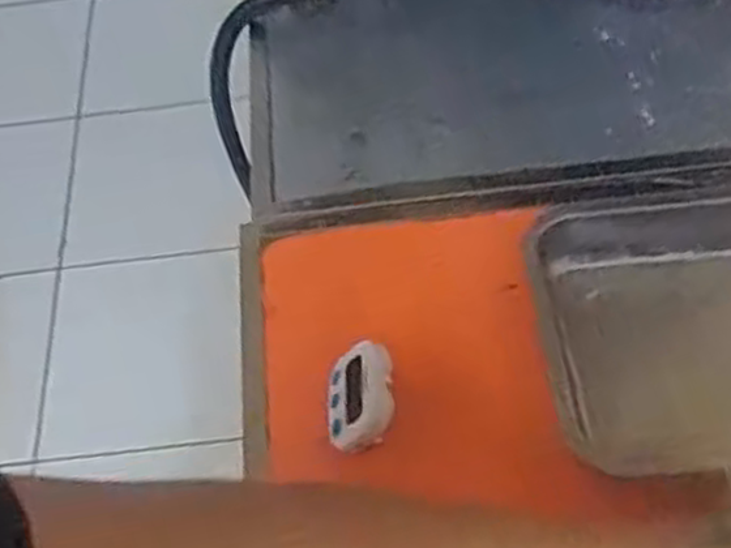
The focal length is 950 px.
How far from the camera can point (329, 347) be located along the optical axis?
715 mm

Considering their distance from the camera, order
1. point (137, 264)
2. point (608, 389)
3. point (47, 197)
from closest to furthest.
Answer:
point (608, 389) < point (137, 264) < point (47, 197)

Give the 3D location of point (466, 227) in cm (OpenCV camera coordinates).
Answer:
(7.7, -3.5, 72.2)

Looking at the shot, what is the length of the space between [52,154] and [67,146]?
0.045m

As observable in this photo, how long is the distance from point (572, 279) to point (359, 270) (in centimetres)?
15.9

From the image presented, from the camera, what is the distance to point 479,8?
0.901 m

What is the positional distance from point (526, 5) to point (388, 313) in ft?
1.189

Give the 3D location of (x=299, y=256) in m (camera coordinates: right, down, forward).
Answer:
(-0.051, -0.014, 0.734)

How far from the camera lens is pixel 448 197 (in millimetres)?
774

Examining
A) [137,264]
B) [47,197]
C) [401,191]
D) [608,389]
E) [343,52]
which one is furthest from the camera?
[47,197]

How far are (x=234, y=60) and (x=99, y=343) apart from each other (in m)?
1.113

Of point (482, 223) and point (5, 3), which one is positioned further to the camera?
point (5, 3)

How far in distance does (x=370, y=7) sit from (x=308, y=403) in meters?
0.410

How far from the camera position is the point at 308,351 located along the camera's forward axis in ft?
2.334

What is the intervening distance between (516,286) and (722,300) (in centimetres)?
15.7

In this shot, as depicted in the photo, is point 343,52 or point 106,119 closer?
point 343,52

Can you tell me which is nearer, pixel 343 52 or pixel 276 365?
pixel 276 365

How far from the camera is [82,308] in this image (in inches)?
73.02

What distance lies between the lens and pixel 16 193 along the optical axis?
6.908 feet

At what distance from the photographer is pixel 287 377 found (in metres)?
0.707

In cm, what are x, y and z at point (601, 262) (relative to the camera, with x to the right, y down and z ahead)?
(17.6, -0.8, 70.4)

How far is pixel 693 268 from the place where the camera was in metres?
0.709

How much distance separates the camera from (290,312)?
718mm
